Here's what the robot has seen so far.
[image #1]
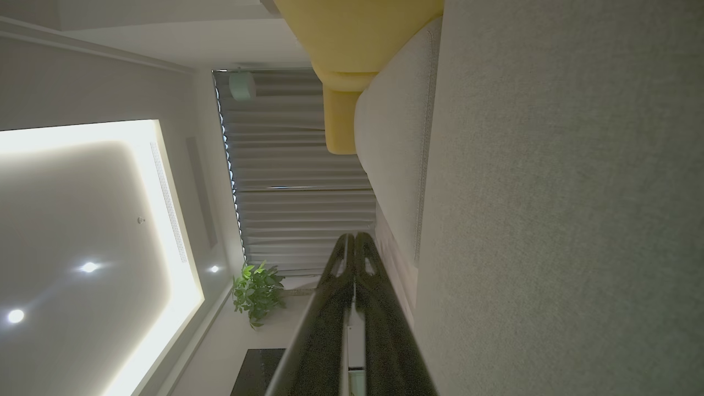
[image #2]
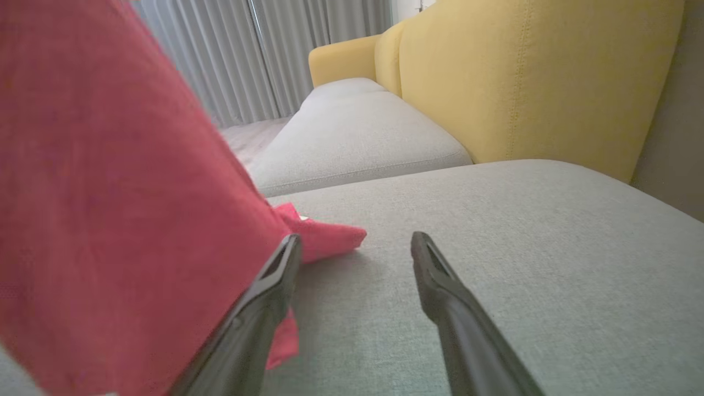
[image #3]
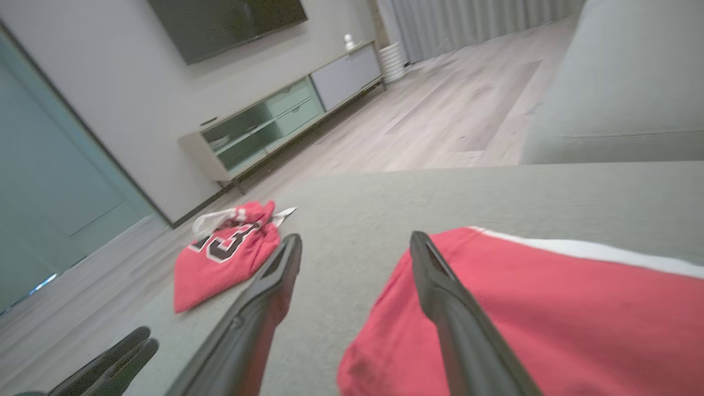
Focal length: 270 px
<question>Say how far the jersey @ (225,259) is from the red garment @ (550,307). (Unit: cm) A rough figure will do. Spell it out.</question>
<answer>thirty-four centimetres</answer>
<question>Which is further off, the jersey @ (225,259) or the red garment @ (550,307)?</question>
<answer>the jersey</answer>
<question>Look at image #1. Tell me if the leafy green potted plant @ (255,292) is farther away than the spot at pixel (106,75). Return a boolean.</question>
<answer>true</answer>
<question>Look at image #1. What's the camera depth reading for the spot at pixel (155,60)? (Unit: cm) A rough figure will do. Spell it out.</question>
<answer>two hundred fifty centimetres</answer>
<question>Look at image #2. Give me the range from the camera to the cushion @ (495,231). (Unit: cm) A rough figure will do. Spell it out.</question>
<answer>twenty-six centimetres</answer>
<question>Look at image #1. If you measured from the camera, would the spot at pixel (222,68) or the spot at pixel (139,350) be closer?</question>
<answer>the spot at pixel (139,350)</answer>
